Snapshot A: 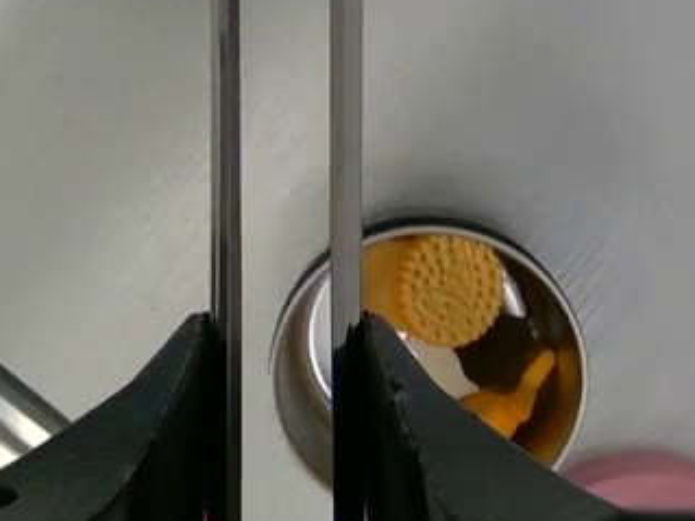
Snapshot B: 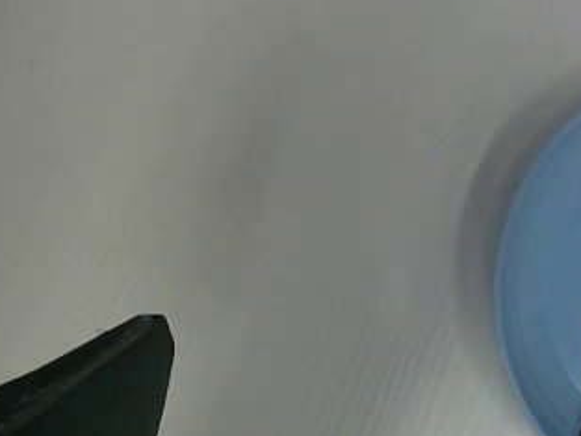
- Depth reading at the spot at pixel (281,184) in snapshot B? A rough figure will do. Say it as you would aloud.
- Three hundred thirty-two millimetres
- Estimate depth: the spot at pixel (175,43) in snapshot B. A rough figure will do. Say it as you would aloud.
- Three hundred thirty-eight millimetres
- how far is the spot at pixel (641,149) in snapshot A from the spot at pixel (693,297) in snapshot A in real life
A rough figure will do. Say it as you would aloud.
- Sixty-nine millimetres
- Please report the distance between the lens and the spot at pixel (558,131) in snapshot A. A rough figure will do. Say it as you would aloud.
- Three hundred sixty-seven millimetres
